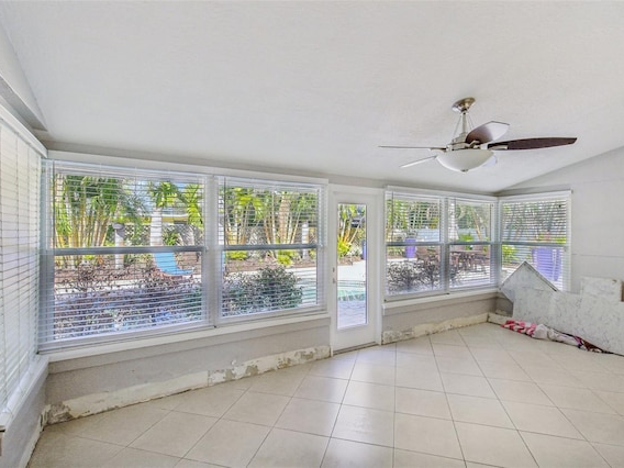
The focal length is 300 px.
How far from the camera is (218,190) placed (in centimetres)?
301

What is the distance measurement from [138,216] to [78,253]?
1.68ft

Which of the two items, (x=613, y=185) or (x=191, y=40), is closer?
(x=191, y=40)

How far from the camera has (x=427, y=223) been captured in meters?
4.43

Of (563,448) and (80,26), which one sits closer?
(80,26)

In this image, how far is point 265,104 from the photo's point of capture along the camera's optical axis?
2175 millimetres

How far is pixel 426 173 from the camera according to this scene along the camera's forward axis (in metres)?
3.92

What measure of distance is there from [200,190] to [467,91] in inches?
95.2

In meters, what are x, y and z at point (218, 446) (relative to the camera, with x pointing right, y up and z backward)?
(-0.65, -1.48, -2.14)

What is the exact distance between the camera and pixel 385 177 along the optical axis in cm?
393

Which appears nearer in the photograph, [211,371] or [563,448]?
[563,448]

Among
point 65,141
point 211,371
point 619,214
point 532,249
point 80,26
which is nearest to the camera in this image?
point 80,26

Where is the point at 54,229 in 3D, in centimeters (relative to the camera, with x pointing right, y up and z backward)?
(-199, 4, -241)

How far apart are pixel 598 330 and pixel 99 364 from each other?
553cm

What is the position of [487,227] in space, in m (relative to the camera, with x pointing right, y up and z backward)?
(2.93, 0.10, -5.00)

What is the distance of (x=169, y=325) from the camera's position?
283cm

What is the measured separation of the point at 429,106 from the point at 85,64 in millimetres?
2235

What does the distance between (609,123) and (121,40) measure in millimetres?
4250

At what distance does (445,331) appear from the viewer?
178 inches

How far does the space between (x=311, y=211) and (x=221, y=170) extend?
1.09 metres

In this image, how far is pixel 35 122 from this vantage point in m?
2.08

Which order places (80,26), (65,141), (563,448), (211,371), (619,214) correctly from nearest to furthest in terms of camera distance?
(80,26)
(563,448)
(65,141)
(211,371)
(619,214)

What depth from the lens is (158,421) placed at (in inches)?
95.6
